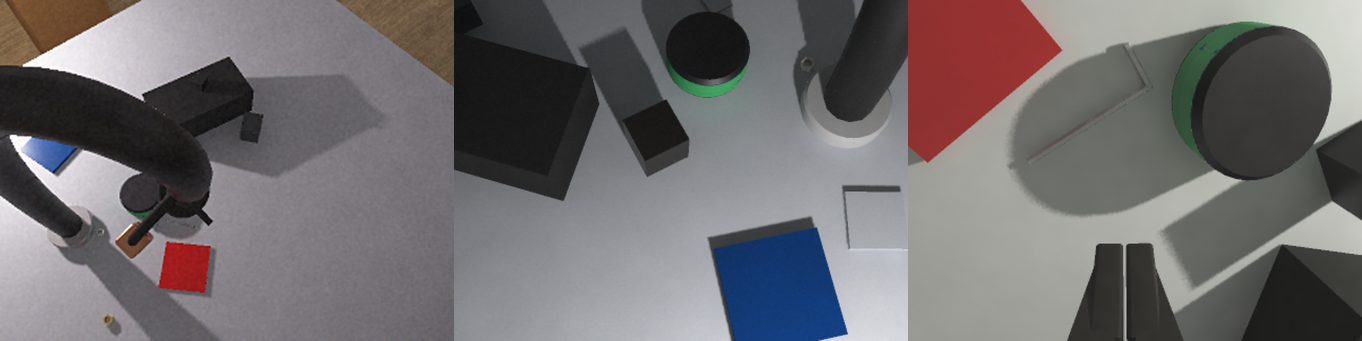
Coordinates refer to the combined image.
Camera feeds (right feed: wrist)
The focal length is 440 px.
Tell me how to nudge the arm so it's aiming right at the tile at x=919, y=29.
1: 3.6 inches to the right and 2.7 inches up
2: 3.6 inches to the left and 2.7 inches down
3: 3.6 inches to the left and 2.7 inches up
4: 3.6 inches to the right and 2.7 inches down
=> 3
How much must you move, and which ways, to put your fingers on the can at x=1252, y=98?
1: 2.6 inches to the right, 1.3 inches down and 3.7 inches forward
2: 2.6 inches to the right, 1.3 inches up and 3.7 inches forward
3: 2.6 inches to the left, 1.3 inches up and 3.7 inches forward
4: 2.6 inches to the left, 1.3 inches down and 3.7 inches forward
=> 2
